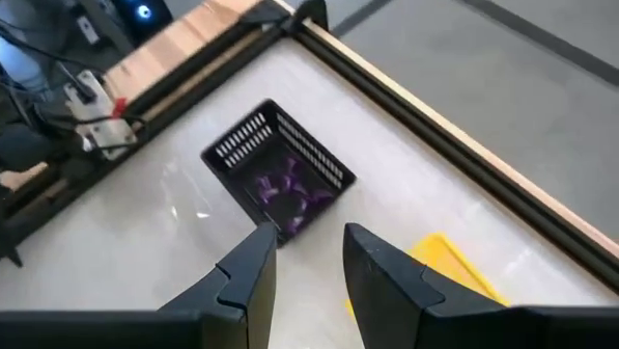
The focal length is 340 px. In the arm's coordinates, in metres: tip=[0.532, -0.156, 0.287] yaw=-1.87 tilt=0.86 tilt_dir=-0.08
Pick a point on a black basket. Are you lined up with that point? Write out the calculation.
Black basket: at (283, 177)
Where the gripper would land if it went straight down: (360, 321)
Offset right in the image: about -0.078 m
Offset up in the image: about 0.171 m
Image right, in the arm's axes = (cos(yaw), sin(yaw)) = (cos(-1.87), sin(-1.87)) = (-0.295, -0.956)
Image up, in the arm's axes = (-sin(yaw), cos(yaw)) = (0.956, -0.295)
Move = offset right * image right + offset up * image up = -0.078 * (-0.295, -0.956) + 0.171 * (0.956, -0.295) = (0.186, 0.024) m
Goal = tip + move = (0.532, -0.156) + (0.186, 0.024) = (0.718, -0.132) m
Distance to move = sqrt(0.186^2 + 0.024^2) = 0.188 m
Lined up (within 0.02 m)? 0.188 >= 0.02, so no
